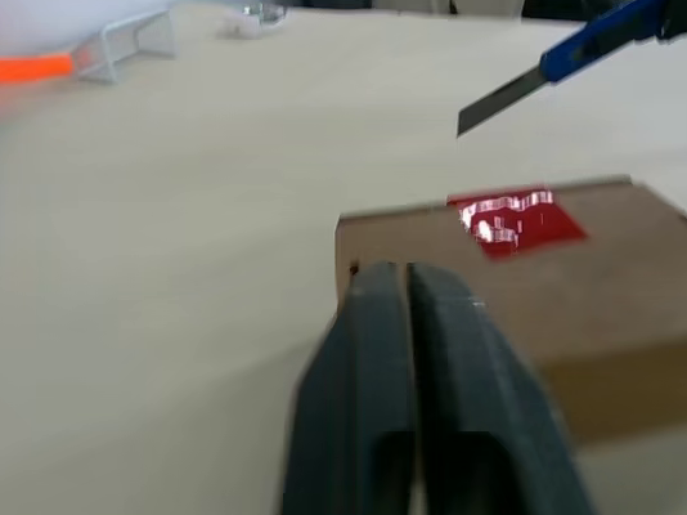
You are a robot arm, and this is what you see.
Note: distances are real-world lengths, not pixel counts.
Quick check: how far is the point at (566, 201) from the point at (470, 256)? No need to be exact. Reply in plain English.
Looks like 6 cm.
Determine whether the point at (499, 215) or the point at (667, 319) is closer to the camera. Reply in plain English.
The point at (667, 319), by the look of it.
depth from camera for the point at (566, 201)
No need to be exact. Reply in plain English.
Close to 21 cm.
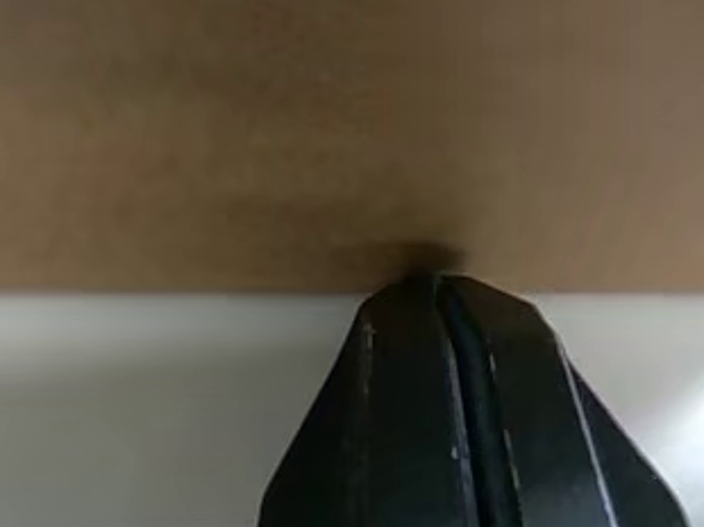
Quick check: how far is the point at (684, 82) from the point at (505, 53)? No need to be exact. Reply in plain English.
Looks like 2 cm.
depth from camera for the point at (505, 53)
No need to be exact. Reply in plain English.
Close to 7 cm.
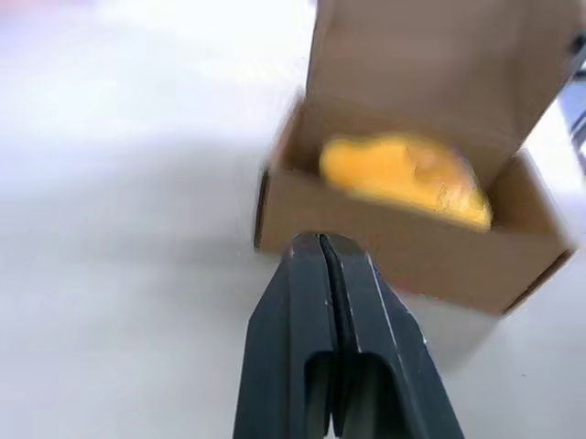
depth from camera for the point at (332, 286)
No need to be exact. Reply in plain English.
Close to 7 cm.
